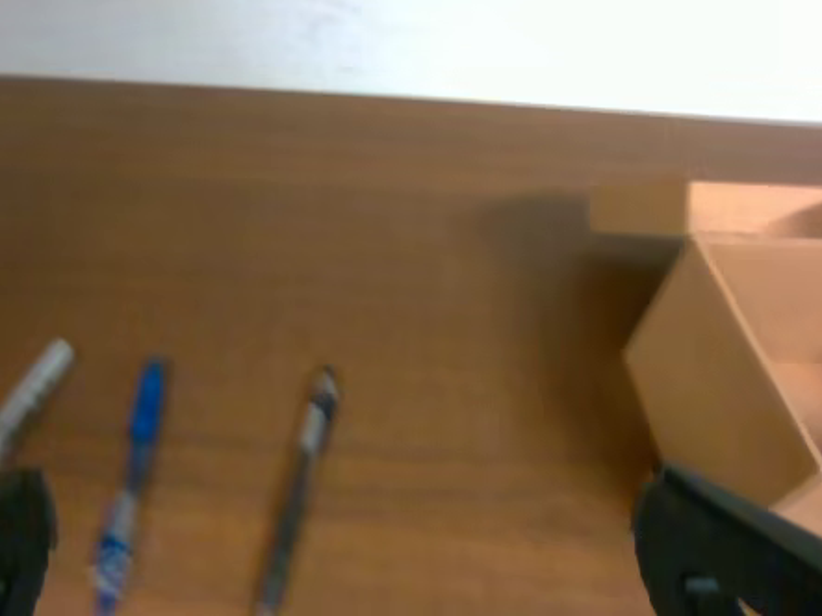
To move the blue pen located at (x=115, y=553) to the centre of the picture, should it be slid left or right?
right
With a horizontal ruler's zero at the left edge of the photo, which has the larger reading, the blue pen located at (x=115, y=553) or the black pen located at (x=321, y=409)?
the black pen
